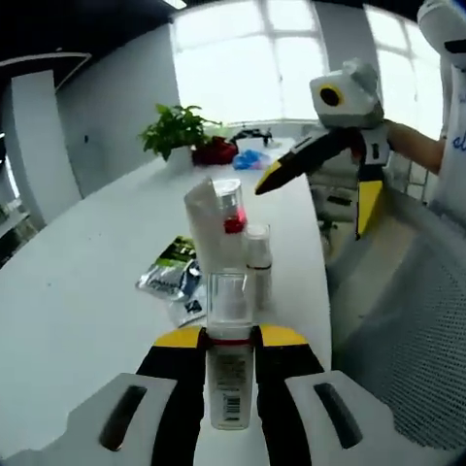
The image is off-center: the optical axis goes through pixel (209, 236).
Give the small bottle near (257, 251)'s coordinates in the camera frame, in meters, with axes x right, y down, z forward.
(0.035, 0.013, 0.207)

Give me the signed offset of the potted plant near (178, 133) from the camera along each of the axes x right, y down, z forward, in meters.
(-0.199, -0.468, 0.812)

